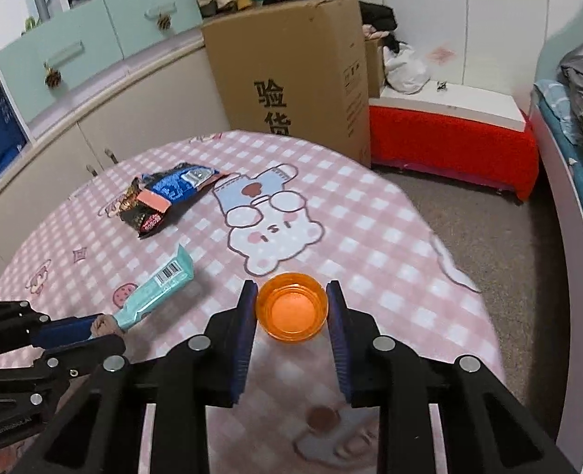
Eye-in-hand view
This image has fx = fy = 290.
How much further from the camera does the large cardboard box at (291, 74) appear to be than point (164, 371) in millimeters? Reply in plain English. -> It's 679 mm farther away.
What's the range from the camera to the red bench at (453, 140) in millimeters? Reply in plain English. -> Looks like 975 mm.
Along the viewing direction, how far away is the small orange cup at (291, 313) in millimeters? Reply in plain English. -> Its depth is about 119 mm.
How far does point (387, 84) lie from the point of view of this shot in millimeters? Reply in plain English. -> Approximately 1099 mm.
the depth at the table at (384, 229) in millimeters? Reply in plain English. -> Maybe 209 mm.
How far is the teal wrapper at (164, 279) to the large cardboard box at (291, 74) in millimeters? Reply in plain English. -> I get 770 mm.
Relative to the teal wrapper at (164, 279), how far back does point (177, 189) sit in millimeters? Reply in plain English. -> Depth difference is 85 mm.
